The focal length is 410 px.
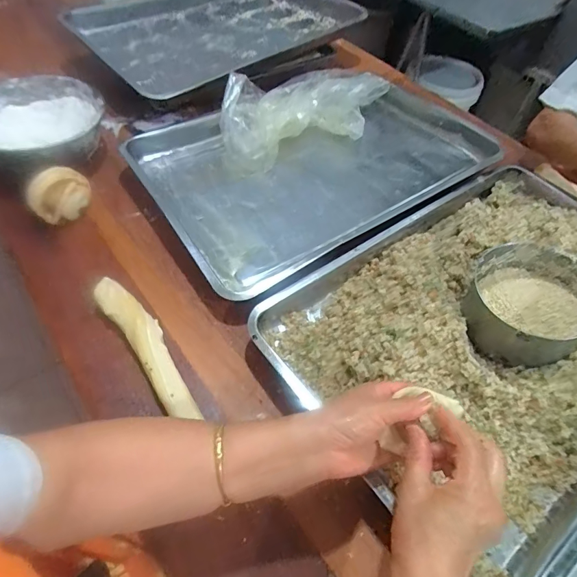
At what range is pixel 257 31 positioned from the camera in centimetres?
102.7

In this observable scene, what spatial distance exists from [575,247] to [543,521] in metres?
0.35

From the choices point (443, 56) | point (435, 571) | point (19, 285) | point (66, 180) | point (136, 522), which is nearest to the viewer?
point (435, 571)

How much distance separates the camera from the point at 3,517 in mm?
235

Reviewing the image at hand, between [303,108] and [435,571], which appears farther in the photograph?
[303,108]

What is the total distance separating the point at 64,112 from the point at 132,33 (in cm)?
31.4

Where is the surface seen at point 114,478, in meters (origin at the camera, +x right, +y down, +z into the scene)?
(-0.133, 0.145, 0.310)

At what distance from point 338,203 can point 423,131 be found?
28.5 centimetres

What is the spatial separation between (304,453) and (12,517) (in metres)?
0.20

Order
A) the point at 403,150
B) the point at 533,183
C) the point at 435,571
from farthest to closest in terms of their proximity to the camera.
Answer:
the point at 403,150, the point at 533,183, the point at 435,571

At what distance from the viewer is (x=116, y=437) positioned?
323 millimetres

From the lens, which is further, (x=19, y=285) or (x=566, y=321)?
(x=19, y=285)

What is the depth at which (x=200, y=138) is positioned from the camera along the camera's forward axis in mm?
767

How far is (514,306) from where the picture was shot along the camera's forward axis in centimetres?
52.3

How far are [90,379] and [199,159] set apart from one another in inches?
17.26

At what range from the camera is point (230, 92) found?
30.40 inches

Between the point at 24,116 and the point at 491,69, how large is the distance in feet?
5.29

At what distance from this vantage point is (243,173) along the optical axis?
74.6cm

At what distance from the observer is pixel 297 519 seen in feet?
1.37

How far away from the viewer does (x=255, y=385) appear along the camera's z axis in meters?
0.50

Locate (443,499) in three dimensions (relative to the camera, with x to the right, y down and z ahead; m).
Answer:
(0.117, 0.159, 0.308)

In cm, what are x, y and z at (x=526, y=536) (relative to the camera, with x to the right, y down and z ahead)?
(24.1, 25.2, 41.3)

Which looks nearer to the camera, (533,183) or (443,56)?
(533,183)
